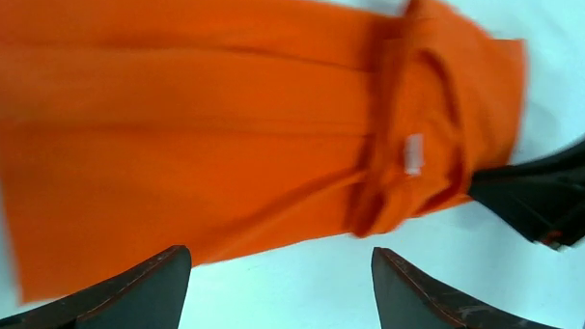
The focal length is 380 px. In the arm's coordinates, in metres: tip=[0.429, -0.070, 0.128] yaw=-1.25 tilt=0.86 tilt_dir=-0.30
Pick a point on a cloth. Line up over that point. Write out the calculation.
Cloth: pixel (228, 122)
Spot straight below the gripper: (191, 208)
Gap right in the image ≈ 0.026 m
Gap up in the image ≈ 0.053 m
Image right, in the arm's axes = (cos(yaw), sin(yaw)) = (cos(-1.25), sin(-1.25)) = (0.315, -0.949)
Image up, in the arm's axes = (-sin(yaw), cos(yaw)) = (0.949, 0.315)
Move = gap right × image right + gap up × image up = 0.026 × (0.315, -0.949) + 0.053 × (0.949, 0.315) = (0.058, -0.008) m
New position = tip + move = (0.429, -0.070) + (0.058, -0.008) = (0.487, -0.078) m
Distance to move = √(0.058² + (-0.008)²) = 0.059 m
Lined up already (within 0.02 m)? 0.059 ≥ 0.02, so no
